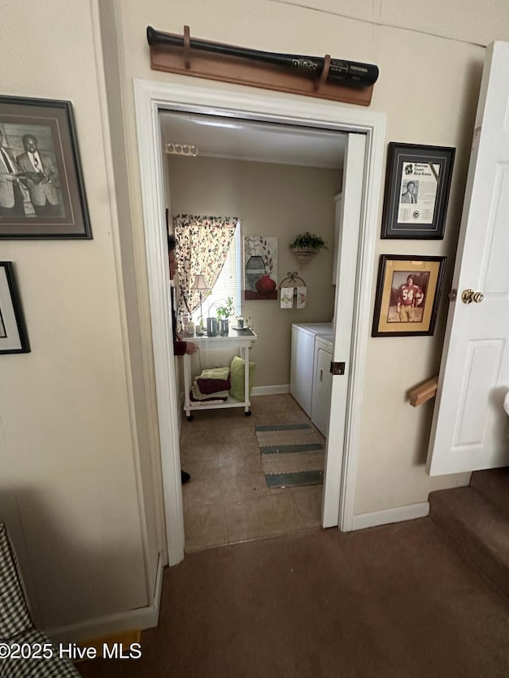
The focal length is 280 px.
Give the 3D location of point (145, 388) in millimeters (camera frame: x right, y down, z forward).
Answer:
(-459, 205, 1171)

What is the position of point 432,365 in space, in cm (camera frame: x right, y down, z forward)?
(94, 14, 148)

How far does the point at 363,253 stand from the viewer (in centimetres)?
125

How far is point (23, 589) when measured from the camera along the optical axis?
716 mm

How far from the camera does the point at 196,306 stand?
3.08 meters

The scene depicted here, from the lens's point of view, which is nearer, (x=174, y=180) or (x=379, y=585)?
(x=379, y=585)

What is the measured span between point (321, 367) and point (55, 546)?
81.4 inches

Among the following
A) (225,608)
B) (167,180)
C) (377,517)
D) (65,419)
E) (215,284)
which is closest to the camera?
(65,419)

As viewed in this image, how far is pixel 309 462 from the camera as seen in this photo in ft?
7.14

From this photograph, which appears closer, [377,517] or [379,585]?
[379,585]

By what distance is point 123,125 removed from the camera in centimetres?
95

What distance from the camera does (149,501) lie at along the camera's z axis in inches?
47.1

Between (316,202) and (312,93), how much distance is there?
2.18 meters

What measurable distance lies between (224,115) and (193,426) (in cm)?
241

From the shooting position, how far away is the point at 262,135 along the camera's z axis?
91.3 inches

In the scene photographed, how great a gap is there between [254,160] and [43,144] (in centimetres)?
255

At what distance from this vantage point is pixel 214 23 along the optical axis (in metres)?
0.96

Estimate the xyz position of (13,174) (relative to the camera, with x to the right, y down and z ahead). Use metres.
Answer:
(-0.67, -0.46, 0.77)

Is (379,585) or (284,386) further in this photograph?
(284,386)

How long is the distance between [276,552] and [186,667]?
1.92 ft

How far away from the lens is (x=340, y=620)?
46.8 inches

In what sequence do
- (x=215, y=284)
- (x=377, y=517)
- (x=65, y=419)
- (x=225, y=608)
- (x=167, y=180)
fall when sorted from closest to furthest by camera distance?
1. (x=65, y=419)
2. (x=225, y=608)
3. (x=377, y=517)
4. (x=167, y=180)
5. (x=215, y=284)

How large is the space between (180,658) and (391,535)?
3.86ft
